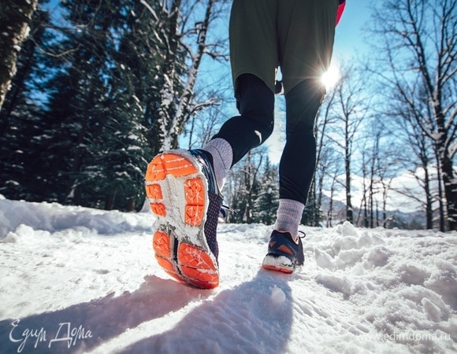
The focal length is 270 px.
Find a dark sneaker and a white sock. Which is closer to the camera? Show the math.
Dark sneaker: at (185, 215), depth ≈ 53.9 cm
White sock: at (220, 158), depth ≈ 65.7 cm
Depths: 53.9 < 65.7
Closer: dark sneaker
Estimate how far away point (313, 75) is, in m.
0.799
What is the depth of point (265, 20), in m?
0.842
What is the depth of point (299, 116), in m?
0.812
